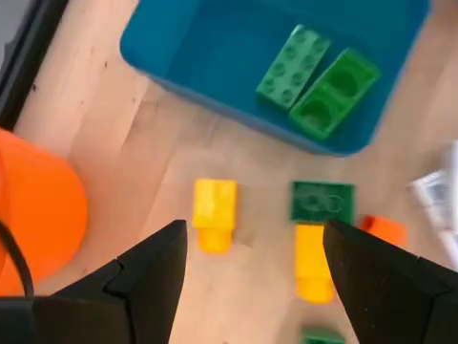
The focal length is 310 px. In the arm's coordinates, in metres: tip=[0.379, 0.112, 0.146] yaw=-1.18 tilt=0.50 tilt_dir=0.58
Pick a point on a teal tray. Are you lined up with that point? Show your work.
Teal tray: pixel (213, 48)
Spot straight below the gripper: (256, 222)
Gap right in the picture ≈ -0.036 m
Gap up in the picture ≈ 0.157 m
Picture right, in the arm's axes = (cos(yaw), sin(yaw)) = (cos(-1.18), sin(-1.18)) = (0.381, -0.925)
Picture up, in the arm's axes = (-sin(yaw), cos(yaw)) = (0.925, 0.381)
Move = gap right × picture right + gap up × picture up = -0.036 × (0.381, -0.925) + 0.157 × (0.925, 0.381) = (0.132, 0.093) m
New position = tip + move = (0.379, 0.112) + (0.132, 0.093) = (0.511, 0.205) m
Distance to move = √(0.132² + 0.093²) = 0.161 m
Lined up (within 0.02 m)? 0.161 ≥ 0.02, so no
